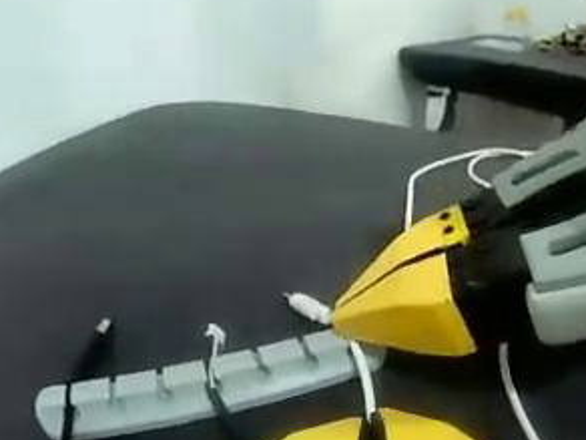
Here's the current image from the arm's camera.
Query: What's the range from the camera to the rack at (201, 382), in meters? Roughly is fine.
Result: Estimated at 0.13 meters.
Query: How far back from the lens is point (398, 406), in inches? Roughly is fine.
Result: The camera is 5 inches from point (398, 406).
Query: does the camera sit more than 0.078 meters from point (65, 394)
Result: Yes.
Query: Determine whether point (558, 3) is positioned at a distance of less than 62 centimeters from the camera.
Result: No.
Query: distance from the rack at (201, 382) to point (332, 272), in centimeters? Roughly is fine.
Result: Roughly 8 centimeters in a straight line.
